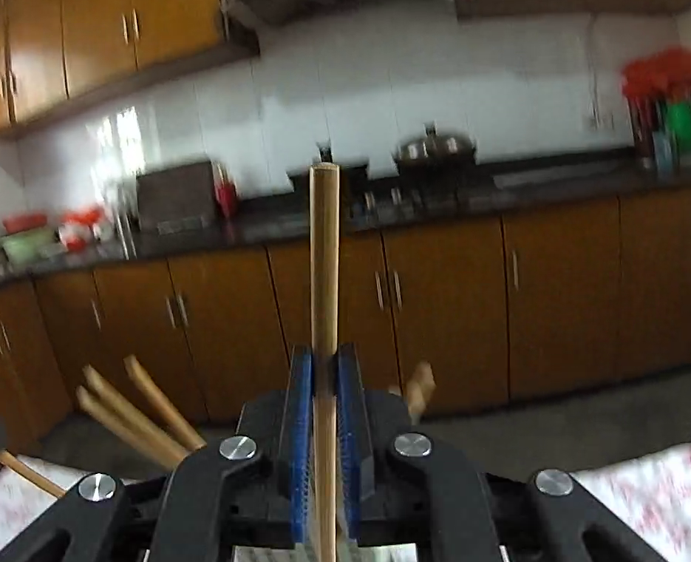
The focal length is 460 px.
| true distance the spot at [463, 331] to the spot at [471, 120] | 0.8 m |
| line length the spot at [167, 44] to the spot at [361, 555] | 1.7 m |
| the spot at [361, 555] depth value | 0.3 m |
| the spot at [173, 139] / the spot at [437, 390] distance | 1.5 m |
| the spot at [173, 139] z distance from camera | 1.9 m |
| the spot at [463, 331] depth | 1.4 m |
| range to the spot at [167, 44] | 1.4 m |
